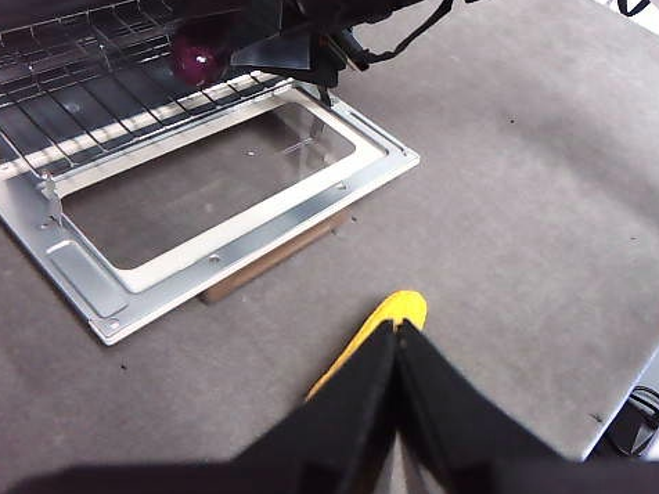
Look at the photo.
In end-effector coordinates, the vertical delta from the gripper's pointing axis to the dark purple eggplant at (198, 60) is 12 mm up.
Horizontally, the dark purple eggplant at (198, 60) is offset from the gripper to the left.
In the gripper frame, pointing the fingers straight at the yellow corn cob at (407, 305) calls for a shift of 8 mm right and 146 mm down.
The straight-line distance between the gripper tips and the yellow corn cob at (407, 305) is 325 mm.
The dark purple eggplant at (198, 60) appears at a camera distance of 487 mm.
